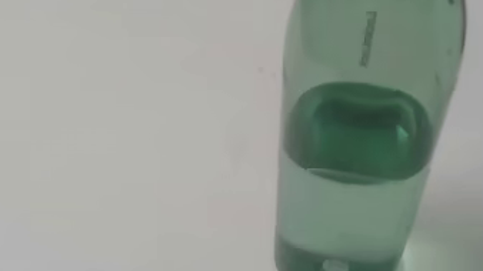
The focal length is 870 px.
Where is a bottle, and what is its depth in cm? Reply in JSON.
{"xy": [365, 137], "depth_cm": 34.6}
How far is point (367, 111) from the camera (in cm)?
33.8
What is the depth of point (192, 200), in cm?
48.6
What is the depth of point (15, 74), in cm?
56.4
